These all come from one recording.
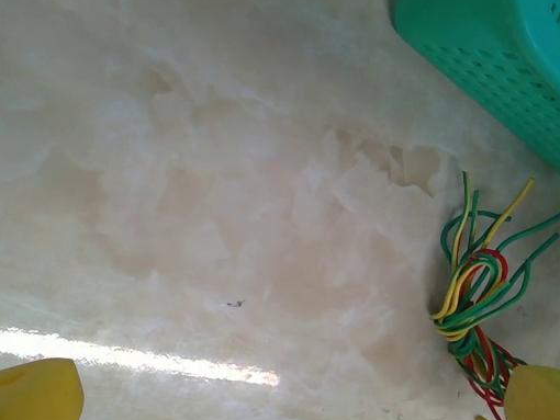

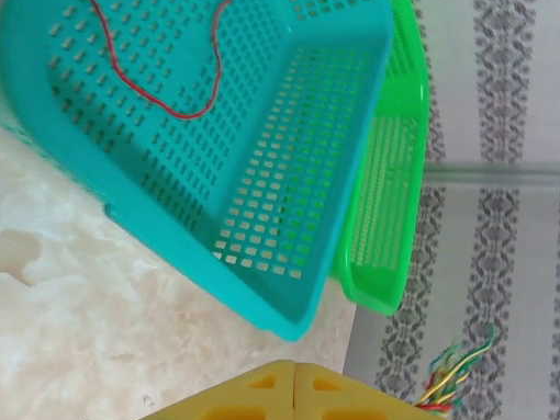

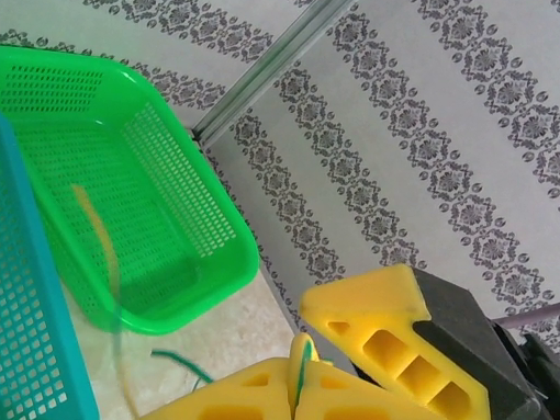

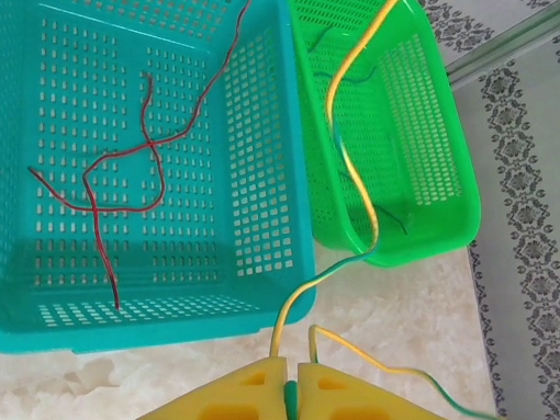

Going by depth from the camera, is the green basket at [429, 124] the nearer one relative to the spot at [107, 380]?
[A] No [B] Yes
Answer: [A] No
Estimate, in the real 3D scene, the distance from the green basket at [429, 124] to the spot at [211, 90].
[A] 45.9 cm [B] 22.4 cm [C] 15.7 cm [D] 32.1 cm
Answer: [D] 32.1 cm
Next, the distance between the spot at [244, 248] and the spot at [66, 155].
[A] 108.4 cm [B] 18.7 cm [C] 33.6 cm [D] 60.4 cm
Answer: [B] 18.7 cm
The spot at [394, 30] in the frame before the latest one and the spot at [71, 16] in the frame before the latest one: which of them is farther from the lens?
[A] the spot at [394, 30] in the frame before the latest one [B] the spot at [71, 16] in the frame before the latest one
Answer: [A] the spot at [394, 30] in the frame before the latest one
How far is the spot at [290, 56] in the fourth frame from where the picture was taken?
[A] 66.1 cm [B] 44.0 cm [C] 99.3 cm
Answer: [B] 44.0 cm
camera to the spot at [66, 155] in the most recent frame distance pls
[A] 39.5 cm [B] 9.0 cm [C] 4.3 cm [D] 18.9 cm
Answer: [A] 39.5 cm
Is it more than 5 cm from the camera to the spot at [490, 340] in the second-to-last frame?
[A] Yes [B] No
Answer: [A] Yes
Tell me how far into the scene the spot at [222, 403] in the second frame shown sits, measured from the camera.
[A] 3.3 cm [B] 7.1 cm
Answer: [B] 7.1 cm
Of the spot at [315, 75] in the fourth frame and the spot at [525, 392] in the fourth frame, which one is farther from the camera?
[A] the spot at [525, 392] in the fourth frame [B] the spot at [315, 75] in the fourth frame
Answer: [A] the spot at [525, 392] in the fourth frame
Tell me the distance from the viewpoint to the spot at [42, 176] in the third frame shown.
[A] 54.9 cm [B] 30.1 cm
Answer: [A] 54.9 cm
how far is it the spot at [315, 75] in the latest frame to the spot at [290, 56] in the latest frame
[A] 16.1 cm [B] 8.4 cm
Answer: [A] 16.1 cm
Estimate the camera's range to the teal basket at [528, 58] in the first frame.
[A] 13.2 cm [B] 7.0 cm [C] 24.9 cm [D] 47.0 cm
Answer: [A] 13.2 cm
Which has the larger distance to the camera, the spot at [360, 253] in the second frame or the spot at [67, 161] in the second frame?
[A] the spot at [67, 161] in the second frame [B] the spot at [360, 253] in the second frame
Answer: [B] the spot at [360, 253] in the second frame
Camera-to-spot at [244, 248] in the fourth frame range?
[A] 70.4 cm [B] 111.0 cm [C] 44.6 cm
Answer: [C] 44.6 cm
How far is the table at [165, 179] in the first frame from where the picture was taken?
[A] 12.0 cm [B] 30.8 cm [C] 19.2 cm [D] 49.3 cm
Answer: [C] 19.2 cm
